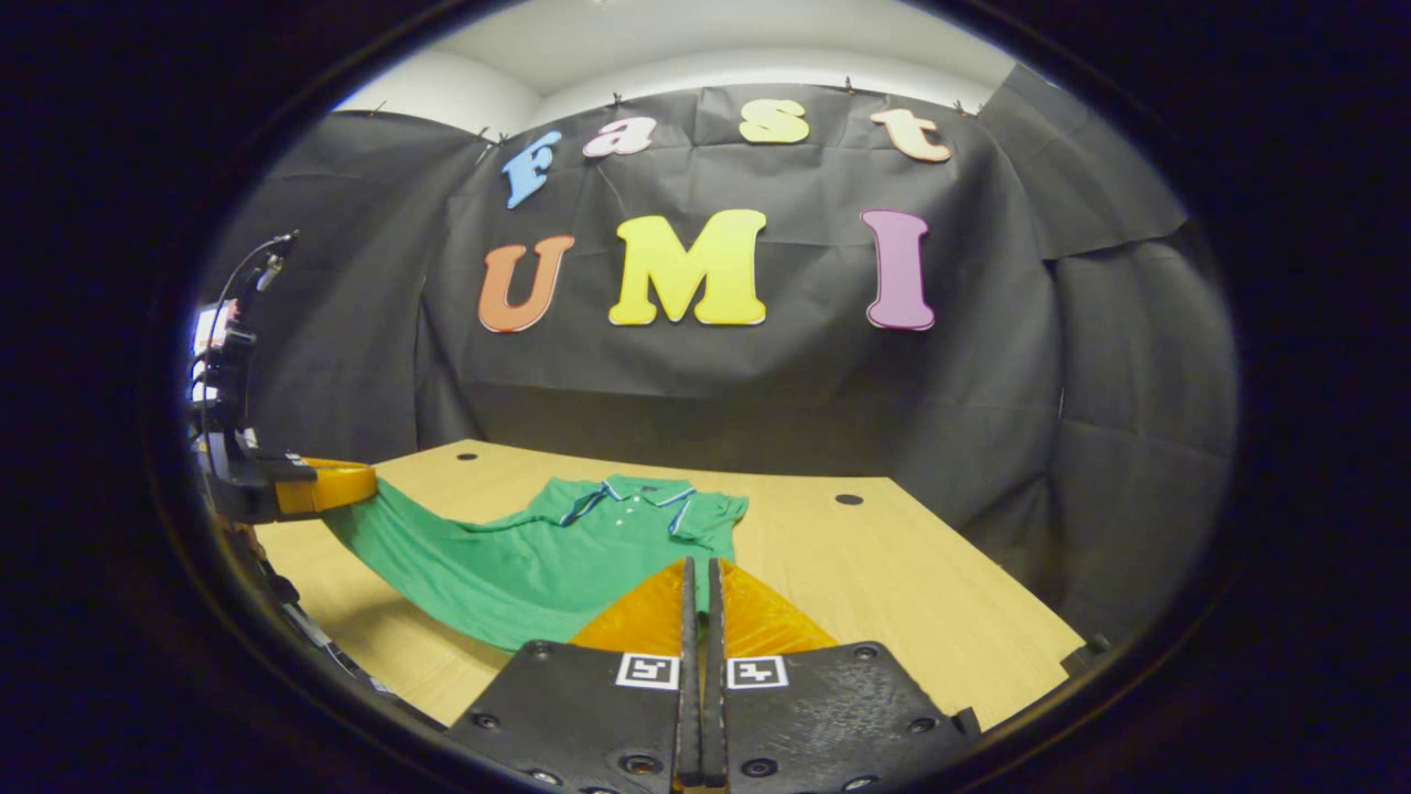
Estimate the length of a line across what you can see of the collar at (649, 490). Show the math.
Real size ≈ 16.1 cm
Edges: (603, 487), (692, 494)
Apparent size = sqrt((692 - 603)^2 + (494 - 487)^2) = 89 px
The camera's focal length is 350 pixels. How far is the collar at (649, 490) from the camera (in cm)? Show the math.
Distance = focal length * real size / apparent size = 350 * 16.1 / 89 = 63.3 cm
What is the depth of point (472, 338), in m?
0.844
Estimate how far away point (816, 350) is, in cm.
67.5
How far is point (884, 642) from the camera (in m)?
0.235
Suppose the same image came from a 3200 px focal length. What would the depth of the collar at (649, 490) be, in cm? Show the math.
Distance = focal length * real size / apparent size = 3200 * 16.1 / 89 = 578.9 cm
